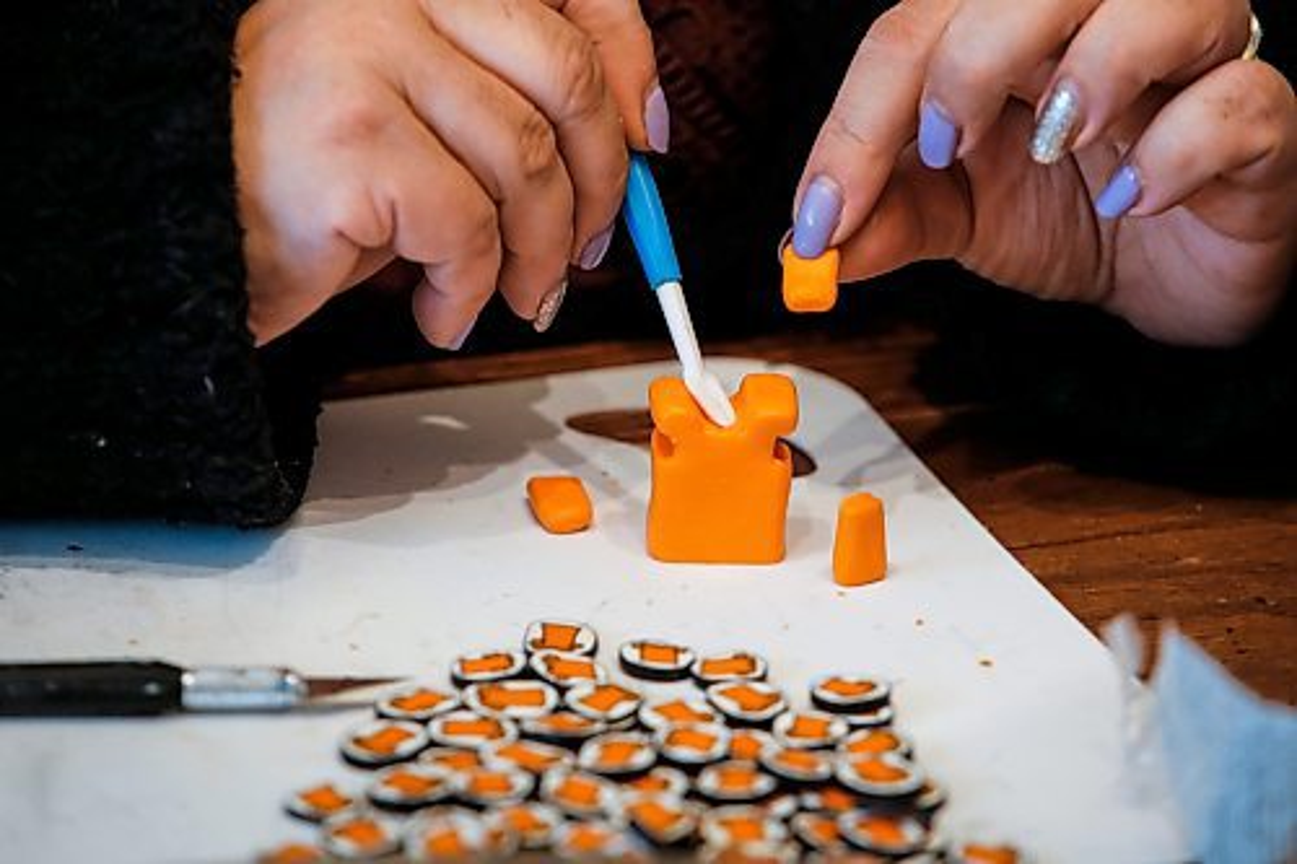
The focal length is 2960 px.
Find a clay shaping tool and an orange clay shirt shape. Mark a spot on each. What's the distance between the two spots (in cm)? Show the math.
Clay shaping tool: pixel (670, 286), depth ≈ 49.2 cm
Orange clay shirt shape: pixel (722, 473), depth ≈ 47.1 cm
Offset in the image plane ≈ 3.2 cm
Depth offset = 49.2 - 47.1 = 2.1 cm
Distance = √(offset in the image plane² + depth offset²) = √(3.2² + 2.1²) = 3.8 cm
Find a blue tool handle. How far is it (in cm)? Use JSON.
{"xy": [649, 224], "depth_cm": 49.0}
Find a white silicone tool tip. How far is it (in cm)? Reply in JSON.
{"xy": [693, 356], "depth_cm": 48.6}
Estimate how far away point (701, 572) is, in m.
0.467
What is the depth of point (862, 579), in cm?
46.2
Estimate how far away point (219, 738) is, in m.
0.415
